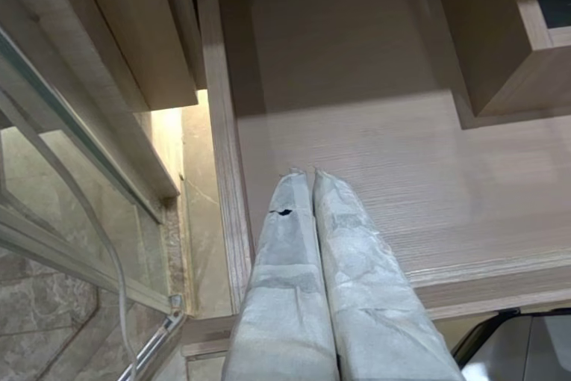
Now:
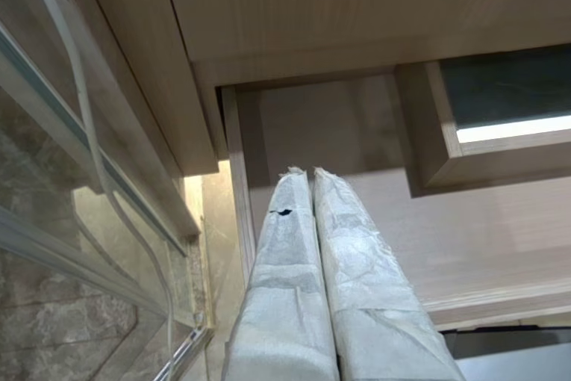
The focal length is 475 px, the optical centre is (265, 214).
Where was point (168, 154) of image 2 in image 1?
[116, 60]
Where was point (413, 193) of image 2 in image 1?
[464, 124]
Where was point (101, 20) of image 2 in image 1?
out of view
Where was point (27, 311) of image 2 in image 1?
out of view
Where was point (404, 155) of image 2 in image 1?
[449, 72]
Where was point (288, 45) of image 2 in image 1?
out of view
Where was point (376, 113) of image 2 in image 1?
[408, 20]
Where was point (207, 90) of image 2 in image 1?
out of view
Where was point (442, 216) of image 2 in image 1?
[503, 154]
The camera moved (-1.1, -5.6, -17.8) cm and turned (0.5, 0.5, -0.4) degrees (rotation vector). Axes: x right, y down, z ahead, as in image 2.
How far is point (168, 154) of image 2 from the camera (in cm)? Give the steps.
Match in image 1: (116, 60)
Lens distortion: small
With the camera's turn undone = (116, 60) rotated by (-0.5, -0.5, 0.4) degrees = (113, 63)
Shift in y = 63 - 154 = -91 px
Pixels from centre = 63 - 214 = -151 px
Depth = (focal length * move down - pixels from centre * move ahead) / shift = (475 * (-5.6) - (-151) * (-17.8)) / (-91) = (-2660 - 2687.8) / (-91) = -5347.8 / (-91) = 58.8 cm
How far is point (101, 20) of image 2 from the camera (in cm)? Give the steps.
Match in image 1: out of view, so can't triangulate
Depth ≈ 37.0 cm
